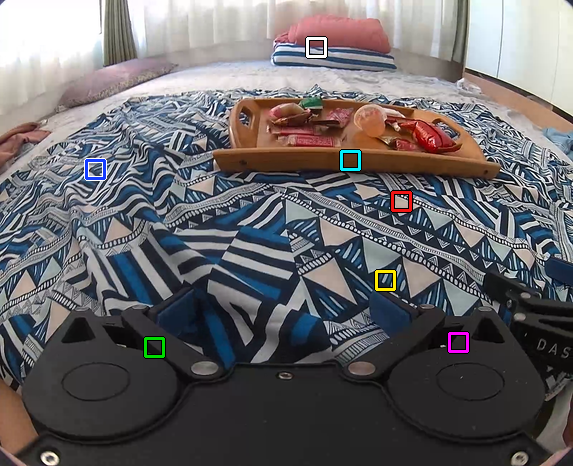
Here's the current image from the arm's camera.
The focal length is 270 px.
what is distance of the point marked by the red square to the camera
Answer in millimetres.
239 millimetres
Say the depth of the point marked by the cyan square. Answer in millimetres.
276 millimetres
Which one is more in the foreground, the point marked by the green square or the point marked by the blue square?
The point marked by the green square
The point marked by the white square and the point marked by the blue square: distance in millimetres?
1239 millimetres
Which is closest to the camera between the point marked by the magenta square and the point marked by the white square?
The point marked by the magenta square
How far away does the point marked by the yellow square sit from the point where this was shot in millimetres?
166 millimetres
